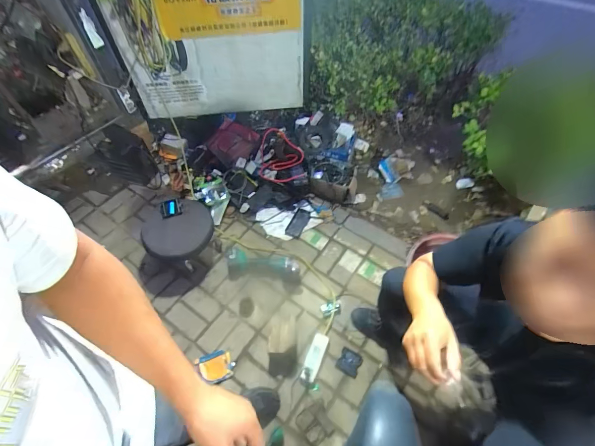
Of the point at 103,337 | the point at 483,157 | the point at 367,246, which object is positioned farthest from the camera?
the point at 483,157

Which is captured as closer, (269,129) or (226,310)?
(226,310)

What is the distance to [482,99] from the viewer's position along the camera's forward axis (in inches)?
62.74

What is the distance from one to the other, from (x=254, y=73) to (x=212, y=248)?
863mm

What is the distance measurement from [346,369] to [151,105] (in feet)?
5.061

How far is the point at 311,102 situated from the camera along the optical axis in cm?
184.8

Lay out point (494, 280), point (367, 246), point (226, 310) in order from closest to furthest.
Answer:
1. point (494, 280)
2. point (226, 310)
3. point (367, 246)

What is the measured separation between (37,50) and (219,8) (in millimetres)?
996

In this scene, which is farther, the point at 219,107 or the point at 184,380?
the point at 219,107

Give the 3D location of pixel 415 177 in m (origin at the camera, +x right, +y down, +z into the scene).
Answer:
(0.685, -0.266, 1.828)

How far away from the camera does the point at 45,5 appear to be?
4.369ft

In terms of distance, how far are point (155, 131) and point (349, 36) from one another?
1310 mm

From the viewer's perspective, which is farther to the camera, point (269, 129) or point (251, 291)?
point (269, 129)

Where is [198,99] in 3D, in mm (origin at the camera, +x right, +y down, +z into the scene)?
(-497, -621, 1576)

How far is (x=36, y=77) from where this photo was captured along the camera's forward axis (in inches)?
67.11

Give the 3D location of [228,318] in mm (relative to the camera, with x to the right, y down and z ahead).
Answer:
(-298, 411, 1360)

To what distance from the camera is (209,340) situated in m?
1.295

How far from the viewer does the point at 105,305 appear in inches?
13.65

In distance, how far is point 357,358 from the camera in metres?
1.266

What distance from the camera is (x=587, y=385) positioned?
550 millimetres

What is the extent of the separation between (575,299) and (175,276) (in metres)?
1.417

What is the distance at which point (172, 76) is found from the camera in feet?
4.812

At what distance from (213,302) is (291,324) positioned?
420 mm
